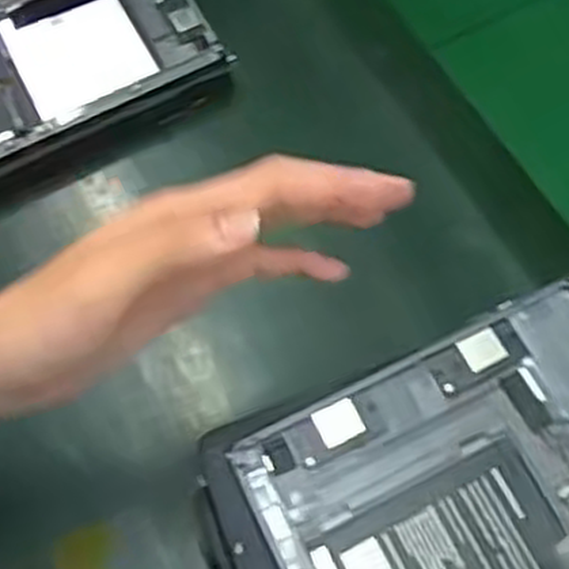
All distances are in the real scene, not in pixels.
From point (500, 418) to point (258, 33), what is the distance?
288 millimetres

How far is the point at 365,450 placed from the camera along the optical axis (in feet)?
1.251

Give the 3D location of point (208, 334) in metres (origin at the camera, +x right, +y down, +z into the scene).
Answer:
(-0.041, 0.026, 0.504)

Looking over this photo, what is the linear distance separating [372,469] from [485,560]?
0.171ft

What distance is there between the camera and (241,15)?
1.893 ft

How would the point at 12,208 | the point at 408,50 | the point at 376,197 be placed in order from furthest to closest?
the point at 408,50, the point at 12,208, the point at 376,197

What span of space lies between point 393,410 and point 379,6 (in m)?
0.323

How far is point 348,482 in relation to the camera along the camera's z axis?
14.86 inches

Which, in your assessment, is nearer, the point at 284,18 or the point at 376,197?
the point at 376,197

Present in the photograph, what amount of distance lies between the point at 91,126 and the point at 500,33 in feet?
0.895

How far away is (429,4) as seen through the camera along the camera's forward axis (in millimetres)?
602

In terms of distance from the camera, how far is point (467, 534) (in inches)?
14.50

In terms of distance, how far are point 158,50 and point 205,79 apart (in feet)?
0.127

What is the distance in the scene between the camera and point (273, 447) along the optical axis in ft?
1.259

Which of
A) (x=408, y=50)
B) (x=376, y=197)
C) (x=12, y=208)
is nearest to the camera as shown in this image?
(x=376, y=197)

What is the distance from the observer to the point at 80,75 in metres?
0.555

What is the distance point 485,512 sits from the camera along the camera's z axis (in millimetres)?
371

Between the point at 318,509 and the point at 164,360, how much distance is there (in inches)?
5.98

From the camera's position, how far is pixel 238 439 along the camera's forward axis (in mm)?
382

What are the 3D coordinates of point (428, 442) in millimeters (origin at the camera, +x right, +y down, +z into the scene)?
(57, 62, 382)

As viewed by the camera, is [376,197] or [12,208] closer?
[376,197]

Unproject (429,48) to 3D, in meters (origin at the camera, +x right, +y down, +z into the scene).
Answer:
(0.095, -0.155, 0.598)
